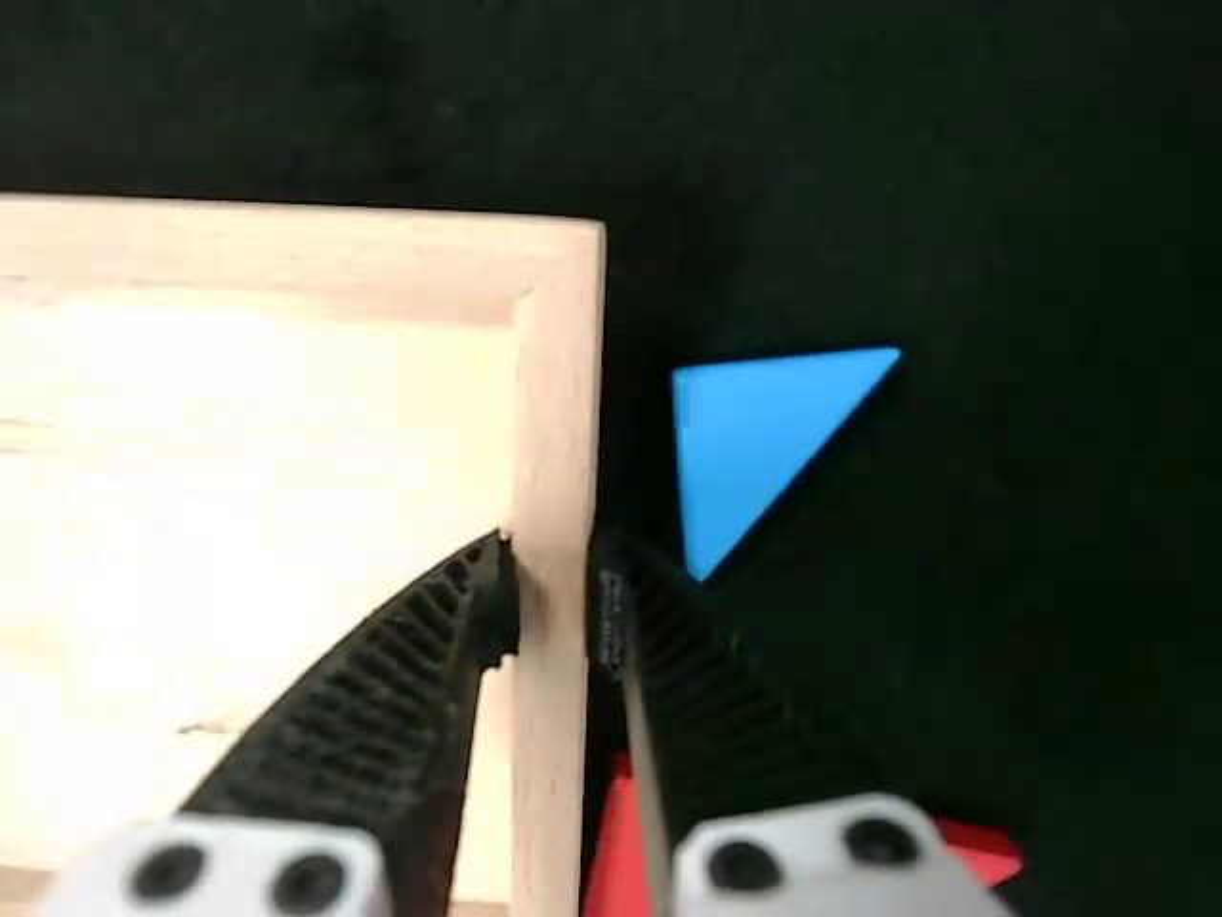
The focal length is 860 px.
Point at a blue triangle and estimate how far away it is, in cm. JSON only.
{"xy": [753, 419], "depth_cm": 13.6}
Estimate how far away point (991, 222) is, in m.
0.135
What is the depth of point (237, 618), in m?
0.141
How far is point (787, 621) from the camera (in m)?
0.146
